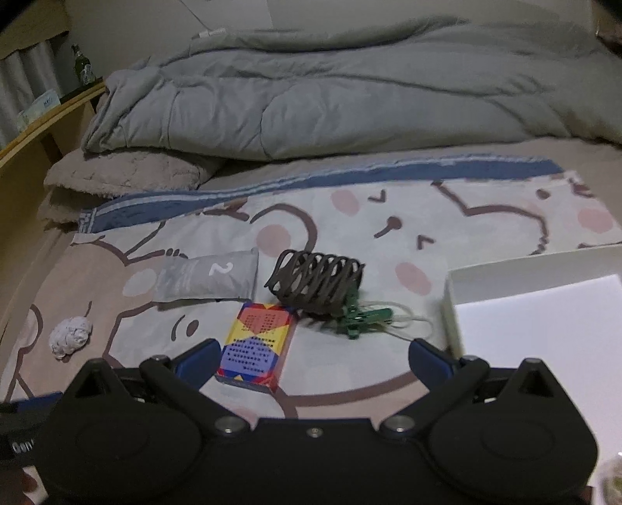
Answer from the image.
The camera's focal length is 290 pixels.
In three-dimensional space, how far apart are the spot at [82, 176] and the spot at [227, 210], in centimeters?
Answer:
Best guess: 38 cm.
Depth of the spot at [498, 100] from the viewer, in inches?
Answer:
Depth: 17 in.
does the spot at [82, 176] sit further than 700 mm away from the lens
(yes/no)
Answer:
No
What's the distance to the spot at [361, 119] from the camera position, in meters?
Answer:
That's 0.47 m.
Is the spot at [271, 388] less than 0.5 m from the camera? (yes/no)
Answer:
Yes
